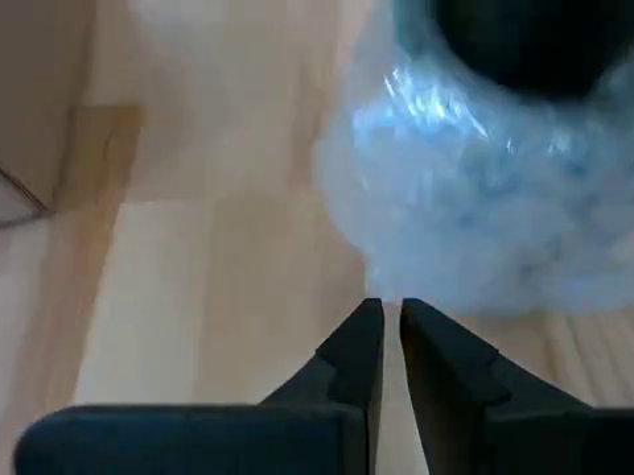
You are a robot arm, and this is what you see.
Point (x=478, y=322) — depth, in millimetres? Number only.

163

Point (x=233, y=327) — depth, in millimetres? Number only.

172

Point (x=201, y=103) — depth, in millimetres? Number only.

243

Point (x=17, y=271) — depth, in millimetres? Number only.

194

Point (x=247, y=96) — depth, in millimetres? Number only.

243

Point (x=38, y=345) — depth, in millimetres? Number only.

175

